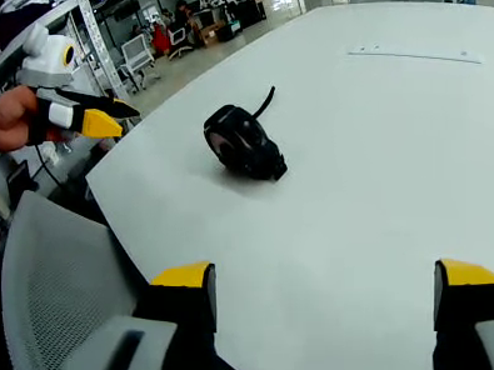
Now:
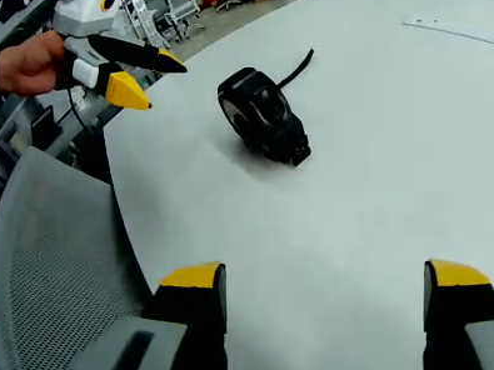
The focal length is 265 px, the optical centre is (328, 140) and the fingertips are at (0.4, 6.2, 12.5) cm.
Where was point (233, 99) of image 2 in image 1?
[219, 131]
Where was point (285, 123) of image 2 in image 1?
[263, 147]
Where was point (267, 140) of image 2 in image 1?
[249, 162]
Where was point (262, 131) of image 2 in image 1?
[245, 155]
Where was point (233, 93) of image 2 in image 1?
[218, 126]
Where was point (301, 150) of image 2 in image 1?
[280, 167]
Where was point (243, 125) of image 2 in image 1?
[227, 153]
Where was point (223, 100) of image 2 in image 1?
[209, 133]
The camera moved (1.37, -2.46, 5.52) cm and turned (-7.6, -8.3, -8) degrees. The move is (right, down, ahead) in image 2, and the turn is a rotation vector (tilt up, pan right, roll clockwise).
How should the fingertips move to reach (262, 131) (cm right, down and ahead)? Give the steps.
In image 1: (245, 155)
Lens distortion: small
Corrected for the turn = (245, 155) rotated by (7.6, 8.3, 8) degrees = (286, 111)
Parallax in x = 286 - 262 = 24 px
Pixels from centre = 286 - 328 = -42 px
Depth = (focal length * move right - pixels from centre * move ahead) / parallax = (265 * 1.37 - (-42) * 5.52) / 24 = (363.05 - (-231.84)) / 24 = 594.89 / 24 = 24.8 cm
Right of the camera: about -6.4 cm
Down from the camera: about -0.9 cm
From the fingertips = (right, down, depth) - fingertips = (-6.4, -0.9, 24.8) - (0.4, 6.2, 12.5) = (-6.8, -7.1, 12.3) cm
If I closed now, would that point be between the fingertips? no
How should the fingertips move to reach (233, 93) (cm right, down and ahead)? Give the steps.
In image 1: (218, 126)
Lens distortion: small
Corrected for the turn = (218, 126) rotated by (7.6, 8.3, 8) degrees = (264, 80)
Parallax in x = 264 - 233 = 31 px
Pixels from centre = 264 - 328 = -64 px
Depth = (focal length * move right - pixels from centre * move ahead) / parallax = (265 * 1.37 - (-64) * 5.52) / 31 = (363.05 - (-353.28)) / 31 = 716.33 / 31 = 23.1 cm
Right of the camera: about -8.8 cm
Down from the camera: about -4.4 cm
From the fingertips = (right, down, depth) - fingertips = (-8.8, -4.4, 23.1) - (0.4, 6.2, 12.5) = (-9.2, -10.6, 10.6) cm
If I closed now, would that point be between the fingertips? no
